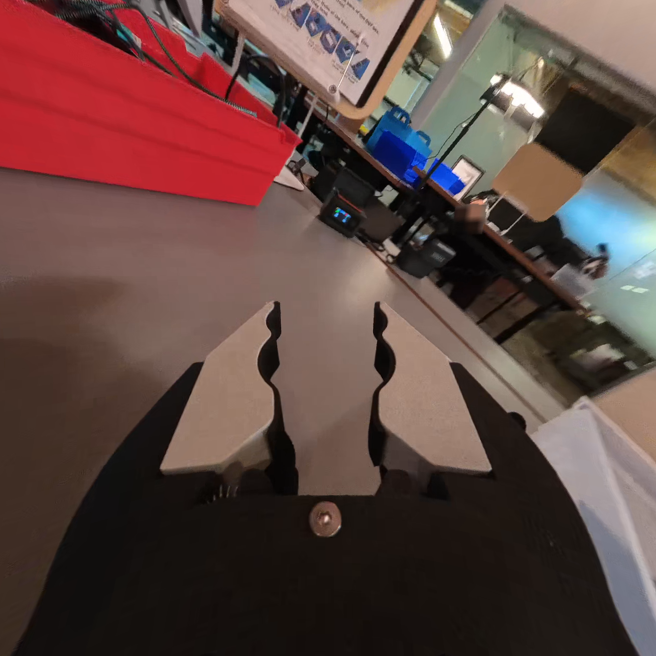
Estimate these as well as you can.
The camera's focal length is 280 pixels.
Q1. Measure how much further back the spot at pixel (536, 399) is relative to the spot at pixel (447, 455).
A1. 464 millimeters

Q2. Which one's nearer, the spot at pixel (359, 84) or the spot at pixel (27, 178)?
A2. The spot at pixel (27, 178)

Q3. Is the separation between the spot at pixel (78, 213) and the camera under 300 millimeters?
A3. Yes

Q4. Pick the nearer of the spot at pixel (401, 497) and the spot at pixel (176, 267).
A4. The spot at pixel (401, 497)

